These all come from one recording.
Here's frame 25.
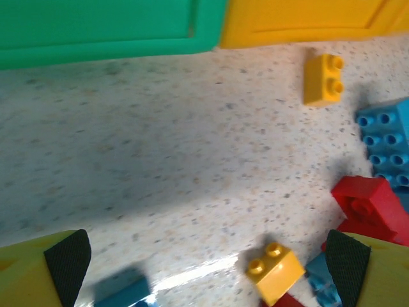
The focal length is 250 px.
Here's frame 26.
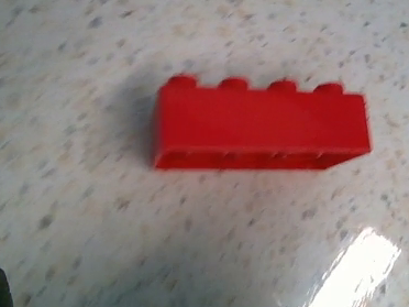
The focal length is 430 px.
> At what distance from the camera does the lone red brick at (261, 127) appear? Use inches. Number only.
4.8
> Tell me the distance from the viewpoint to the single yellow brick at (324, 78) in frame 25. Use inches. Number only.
6.4
